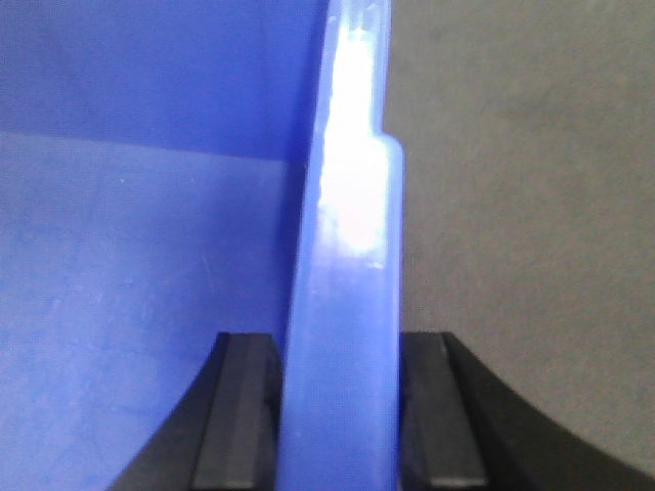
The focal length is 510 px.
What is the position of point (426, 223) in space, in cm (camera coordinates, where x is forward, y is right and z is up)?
(34.0, 6.6, 0.4)

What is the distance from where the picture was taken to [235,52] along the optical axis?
231 mm

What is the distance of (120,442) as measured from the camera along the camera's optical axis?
243 mm

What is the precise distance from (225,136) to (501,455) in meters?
0.247

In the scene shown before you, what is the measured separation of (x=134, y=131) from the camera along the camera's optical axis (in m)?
0.297

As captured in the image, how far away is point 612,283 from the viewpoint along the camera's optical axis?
1.094 feet

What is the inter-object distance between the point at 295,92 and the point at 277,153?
2.28 inches

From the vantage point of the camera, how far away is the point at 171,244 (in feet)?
0.943

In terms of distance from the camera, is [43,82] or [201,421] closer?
[201,421]

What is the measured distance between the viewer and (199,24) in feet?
0.725

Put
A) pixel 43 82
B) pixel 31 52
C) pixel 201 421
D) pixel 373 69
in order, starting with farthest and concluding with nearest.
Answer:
pixel 43 82, pixel 31 52, pixel 373 69, pixel 201 421

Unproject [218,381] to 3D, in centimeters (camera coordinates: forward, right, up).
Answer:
(9.7, -2.1, -2.9)

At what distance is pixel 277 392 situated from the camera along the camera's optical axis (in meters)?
0.105

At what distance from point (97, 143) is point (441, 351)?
10.77 inches

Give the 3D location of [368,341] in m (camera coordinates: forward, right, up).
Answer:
(0.107, 0.009, -0.024)

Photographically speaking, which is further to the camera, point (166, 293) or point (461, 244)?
point (461, 244)

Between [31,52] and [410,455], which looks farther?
[31,52]

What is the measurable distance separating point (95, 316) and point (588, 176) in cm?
33.3

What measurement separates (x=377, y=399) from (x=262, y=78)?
0.597 ft

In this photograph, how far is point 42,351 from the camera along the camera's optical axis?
26.3 centimetres

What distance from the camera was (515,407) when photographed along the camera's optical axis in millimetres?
85

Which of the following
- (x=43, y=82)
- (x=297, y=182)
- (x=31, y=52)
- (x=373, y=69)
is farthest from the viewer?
(x=297, y=182)

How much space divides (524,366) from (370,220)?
234mm
